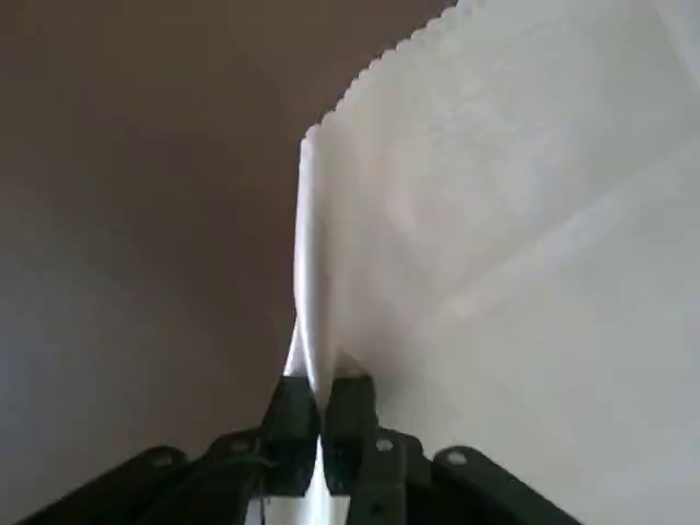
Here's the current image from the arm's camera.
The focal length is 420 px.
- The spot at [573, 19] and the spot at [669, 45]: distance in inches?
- 1.4 in
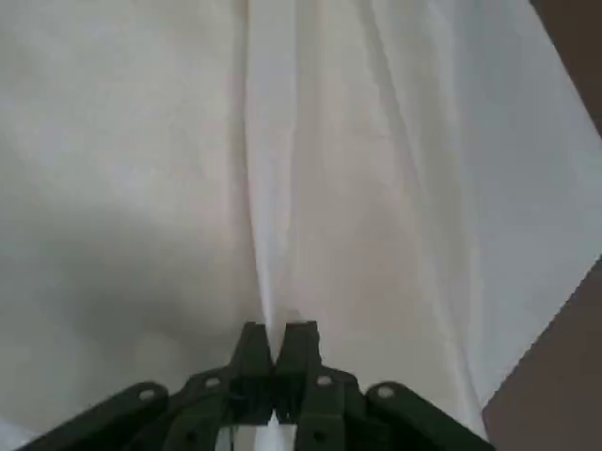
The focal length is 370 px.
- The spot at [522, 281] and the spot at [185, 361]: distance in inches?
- 8.2 in
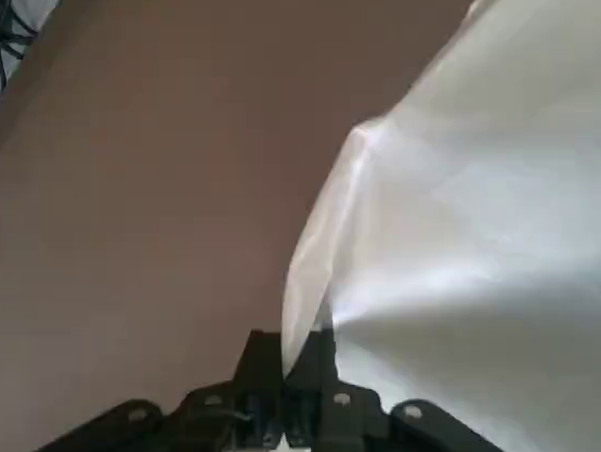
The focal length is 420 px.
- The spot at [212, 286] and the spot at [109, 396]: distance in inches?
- 6.9 in
